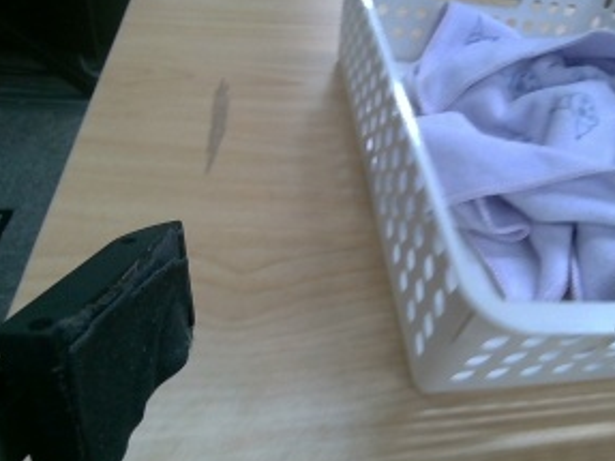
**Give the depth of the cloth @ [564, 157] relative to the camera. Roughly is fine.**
209 mm

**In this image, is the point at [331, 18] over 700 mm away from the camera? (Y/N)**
N

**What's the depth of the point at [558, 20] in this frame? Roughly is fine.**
342 mm

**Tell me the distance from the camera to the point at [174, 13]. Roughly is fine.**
370 mm

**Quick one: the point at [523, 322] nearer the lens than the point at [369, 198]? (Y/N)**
Y

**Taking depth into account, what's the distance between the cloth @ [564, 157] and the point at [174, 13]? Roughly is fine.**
305 mm

